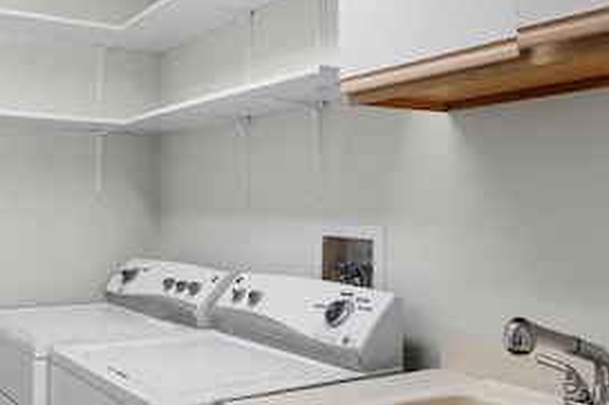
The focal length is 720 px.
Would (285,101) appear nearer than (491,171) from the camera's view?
No

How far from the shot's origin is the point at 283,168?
2.41m

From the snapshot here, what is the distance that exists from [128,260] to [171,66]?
0.86m

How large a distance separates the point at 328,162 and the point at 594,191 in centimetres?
88

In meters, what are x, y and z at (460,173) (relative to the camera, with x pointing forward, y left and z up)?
(1.81, -0.38, 0.07)

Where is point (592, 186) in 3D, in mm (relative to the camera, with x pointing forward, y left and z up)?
(1528, -583, 32)

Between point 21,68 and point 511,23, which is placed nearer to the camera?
point 511,23

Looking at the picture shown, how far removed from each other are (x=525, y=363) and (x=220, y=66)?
64.7 inches

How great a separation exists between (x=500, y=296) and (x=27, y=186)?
1.93m

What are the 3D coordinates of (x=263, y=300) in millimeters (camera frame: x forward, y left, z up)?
(2108, 124, -287)

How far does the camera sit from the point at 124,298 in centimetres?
277

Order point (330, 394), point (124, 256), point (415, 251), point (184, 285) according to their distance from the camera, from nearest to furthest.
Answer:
point (330, 394) → point (415, 251) → point (184, 285) → point (124, 256)

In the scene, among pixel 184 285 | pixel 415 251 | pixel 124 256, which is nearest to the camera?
pixel 415 251

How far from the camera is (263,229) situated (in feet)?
8.16

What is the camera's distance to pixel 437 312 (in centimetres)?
187

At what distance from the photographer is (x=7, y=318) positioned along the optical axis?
248cm

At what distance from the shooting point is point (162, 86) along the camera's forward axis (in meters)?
3.17

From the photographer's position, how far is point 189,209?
294 centimetres

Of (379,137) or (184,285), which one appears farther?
(184,285)

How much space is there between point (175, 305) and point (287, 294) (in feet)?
1.84

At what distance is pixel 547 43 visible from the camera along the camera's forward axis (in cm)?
126

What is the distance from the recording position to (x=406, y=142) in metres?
1.97

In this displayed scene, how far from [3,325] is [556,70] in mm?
1842
